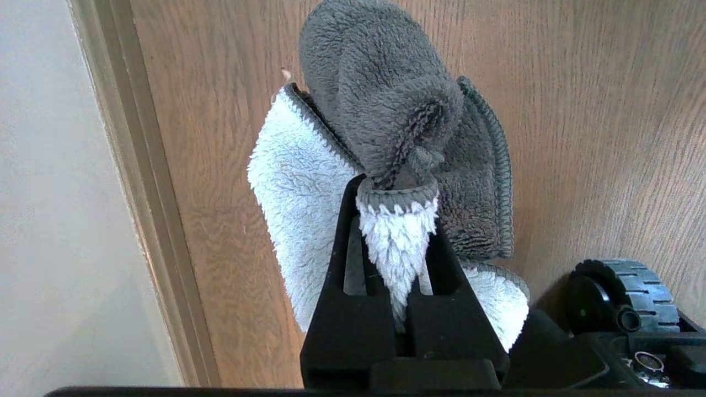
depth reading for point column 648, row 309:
371 mm
